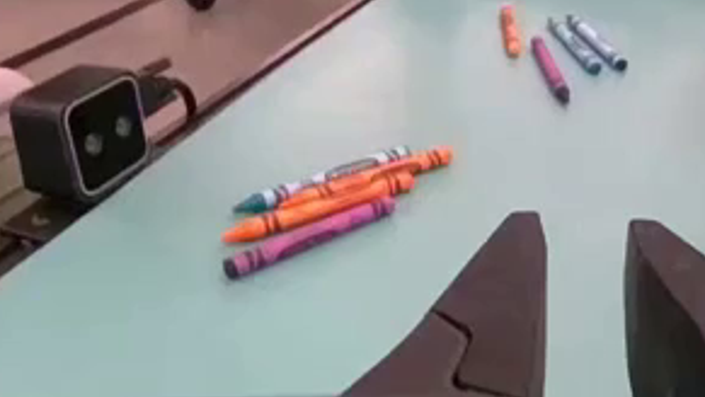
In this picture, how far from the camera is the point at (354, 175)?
about 0.378 metres

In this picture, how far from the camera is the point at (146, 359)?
about 0.289 metres

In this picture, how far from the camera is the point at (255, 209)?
about 0.363 metres

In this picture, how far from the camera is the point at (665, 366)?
about 0.079 metres

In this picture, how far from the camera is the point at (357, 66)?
about 0.490 metres

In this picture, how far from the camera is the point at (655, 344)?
about 0.082 metres

